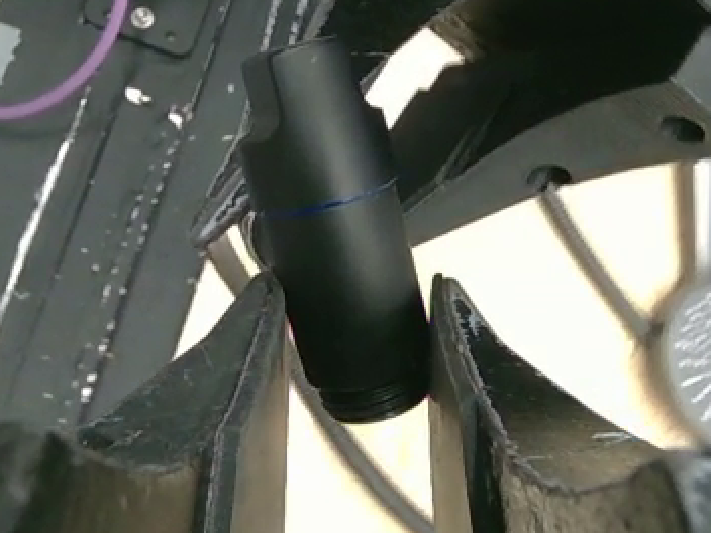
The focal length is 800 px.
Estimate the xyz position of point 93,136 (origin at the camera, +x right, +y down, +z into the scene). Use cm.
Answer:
(-15.9, -7.9, 47.9)

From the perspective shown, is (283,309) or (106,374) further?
(106,374)

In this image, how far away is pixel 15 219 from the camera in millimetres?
463

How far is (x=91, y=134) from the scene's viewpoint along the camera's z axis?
0.478 m

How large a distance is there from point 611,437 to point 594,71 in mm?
83

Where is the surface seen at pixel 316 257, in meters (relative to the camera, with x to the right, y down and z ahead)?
(-0.006, -0.002, 0.131)

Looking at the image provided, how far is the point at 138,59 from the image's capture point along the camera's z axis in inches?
19.26

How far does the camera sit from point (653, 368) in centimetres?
55.2

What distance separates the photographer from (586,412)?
84 millimetres

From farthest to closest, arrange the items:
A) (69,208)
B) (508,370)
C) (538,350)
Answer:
(538,350) → (69,208) → (508,370)

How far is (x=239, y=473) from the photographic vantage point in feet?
0.239

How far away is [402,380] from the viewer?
0.138m

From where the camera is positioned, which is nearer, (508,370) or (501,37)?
(508,370)

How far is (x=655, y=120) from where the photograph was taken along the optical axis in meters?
0.131

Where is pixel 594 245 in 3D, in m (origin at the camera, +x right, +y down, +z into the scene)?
(0.170, -0.015, 0.561)

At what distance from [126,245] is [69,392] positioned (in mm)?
90

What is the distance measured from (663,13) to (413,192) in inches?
2.54

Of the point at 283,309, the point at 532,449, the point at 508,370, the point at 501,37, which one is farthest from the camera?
the point at 501,37

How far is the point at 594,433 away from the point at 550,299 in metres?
0.485

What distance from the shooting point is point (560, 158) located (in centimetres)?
15.2

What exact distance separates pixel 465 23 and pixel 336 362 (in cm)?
9.1

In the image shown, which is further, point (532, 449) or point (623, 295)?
point (623, 295)

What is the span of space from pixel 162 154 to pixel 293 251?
38.2 cm
